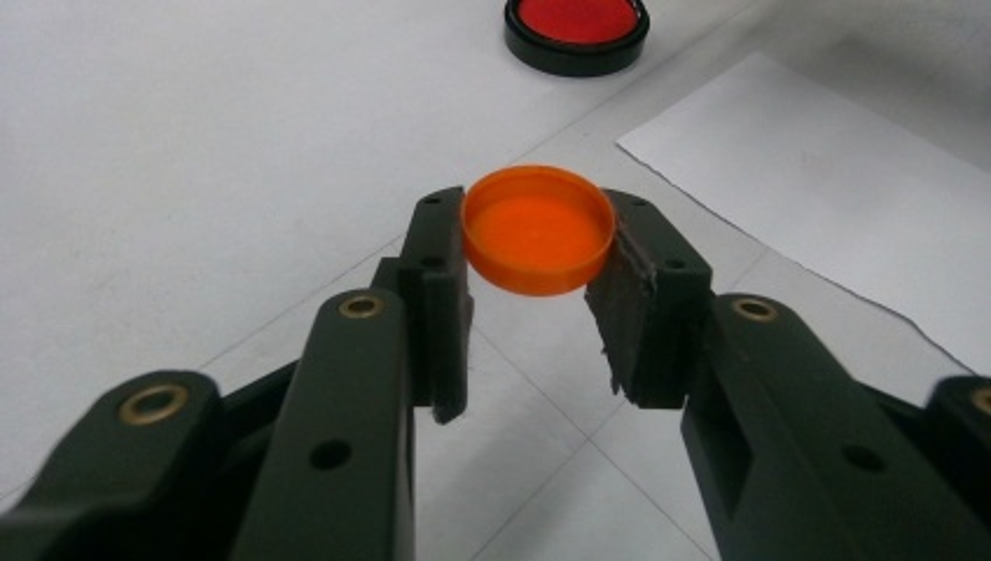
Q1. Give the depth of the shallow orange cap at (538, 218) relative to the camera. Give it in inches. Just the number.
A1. 3.5

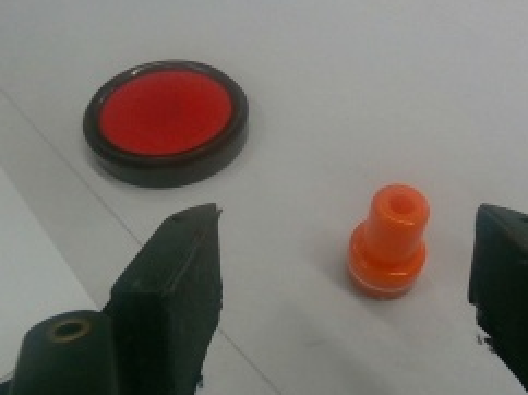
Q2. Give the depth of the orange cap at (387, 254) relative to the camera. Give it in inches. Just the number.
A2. 5.9

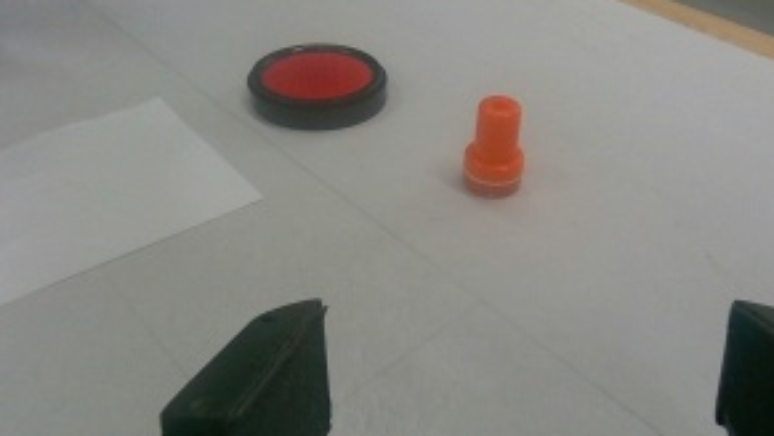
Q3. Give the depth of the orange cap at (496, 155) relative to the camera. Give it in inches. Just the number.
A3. 9.4

